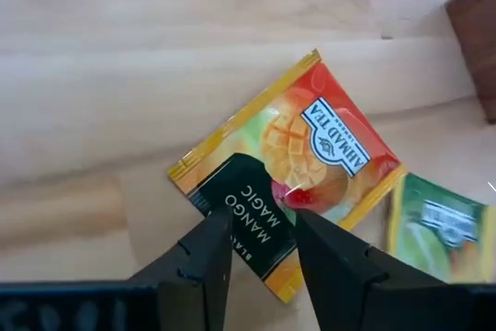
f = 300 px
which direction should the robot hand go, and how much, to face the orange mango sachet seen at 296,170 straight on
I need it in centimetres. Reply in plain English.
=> Just 1.2 centimetres to the right and 1.5 centimetres up.
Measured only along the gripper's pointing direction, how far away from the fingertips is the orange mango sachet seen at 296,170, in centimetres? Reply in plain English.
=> Roughly 1.3 centimetres.
